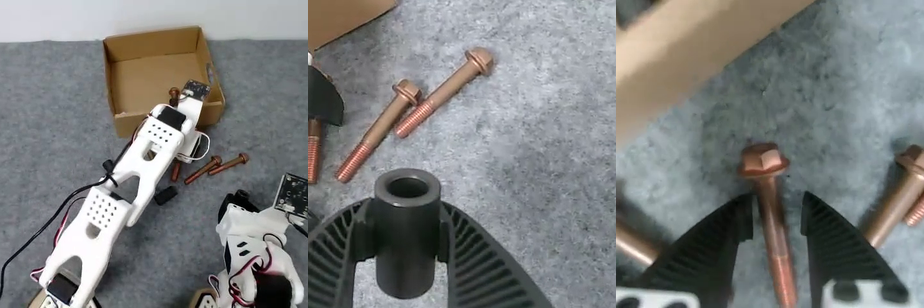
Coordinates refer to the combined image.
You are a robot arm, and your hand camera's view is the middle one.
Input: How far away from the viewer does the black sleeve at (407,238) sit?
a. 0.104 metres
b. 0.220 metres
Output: a. 0.104 metres
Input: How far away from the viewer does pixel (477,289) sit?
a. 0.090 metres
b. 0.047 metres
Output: a. 0.090 metres
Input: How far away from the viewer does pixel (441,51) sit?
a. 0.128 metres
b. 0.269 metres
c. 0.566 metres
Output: b. 0.269 metres
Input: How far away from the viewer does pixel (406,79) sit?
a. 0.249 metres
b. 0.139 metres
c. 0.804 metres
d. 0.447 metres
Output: a. 0.249 metres
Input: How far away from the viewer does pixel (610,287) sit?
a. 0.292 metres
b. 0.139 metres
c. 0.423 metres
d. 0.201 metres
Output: d. 0.201 metres
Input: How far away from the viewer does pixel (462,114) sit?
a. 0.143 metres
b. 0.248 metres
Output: b. 0.248 metres
